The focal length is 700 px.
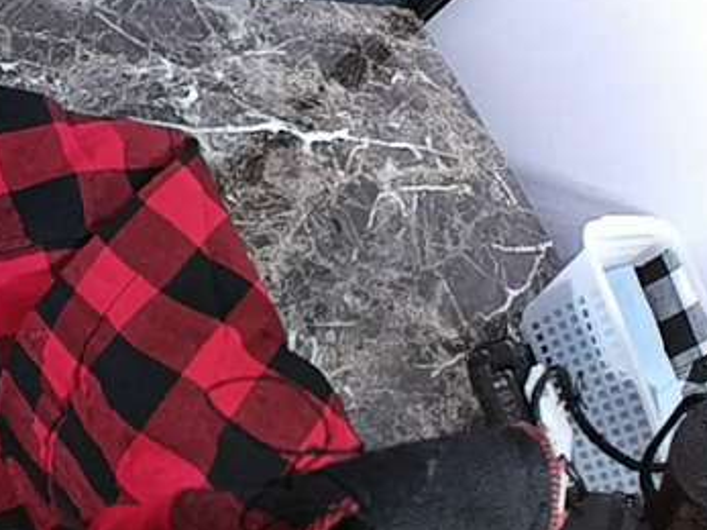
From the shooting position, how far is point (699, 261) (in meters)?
0.686

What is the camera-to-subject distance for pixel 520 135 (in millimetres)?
787

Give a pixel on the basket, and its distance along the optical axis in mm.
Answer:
(614, 341), 504 mm

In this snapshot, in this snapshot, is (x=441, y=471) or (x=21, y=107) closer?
(x=441, y=471)

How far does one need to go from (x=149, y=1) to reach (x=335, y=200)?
20.1cm

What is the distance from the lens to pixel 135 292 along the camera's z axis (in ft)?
1.124

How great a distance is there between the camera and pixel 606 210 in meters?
0.743

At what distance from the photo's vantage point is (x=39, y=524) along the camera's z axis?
264mm

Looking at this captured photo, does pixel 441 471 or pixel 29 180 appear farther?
pixel 29 180

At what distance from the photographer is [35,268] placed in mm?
315

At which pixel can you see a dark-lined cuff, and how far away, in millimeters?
[432,504], 96 millimeters

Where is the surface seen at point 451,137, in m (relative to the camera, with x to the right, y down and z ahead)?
(0.095, -0.120, 0.660)

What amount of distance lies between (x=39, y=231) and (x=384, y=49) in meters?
0.426

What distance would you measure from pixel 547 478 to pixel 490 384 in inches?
9.01

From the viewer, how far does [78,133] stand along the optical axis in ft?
1.217

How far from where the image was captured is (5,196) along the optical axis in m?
0.324

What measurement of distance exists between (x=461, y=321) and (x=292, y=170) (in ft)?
0.581

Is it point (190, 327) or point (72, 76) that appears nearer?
point (190, 327)

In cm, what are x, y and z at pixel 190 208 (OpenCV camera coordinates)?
(-9.2, -3.2, 38.9)
